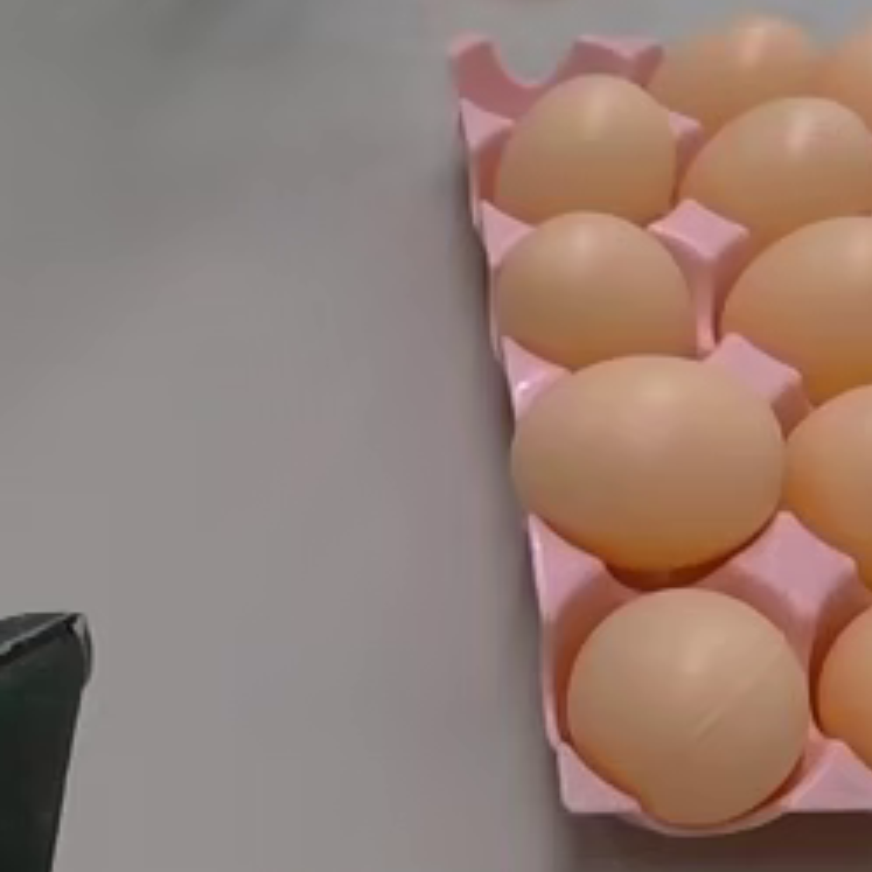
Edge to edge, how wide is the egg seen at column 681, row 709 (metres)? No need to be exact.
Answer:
The width across the egg seen at column 681, row 709 works out to 0.04 metres.
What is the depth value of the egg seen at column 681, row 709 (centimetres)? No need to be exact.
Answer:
The distance between the lens and the egg seen at column 681, row 709 is 22 centimetres.
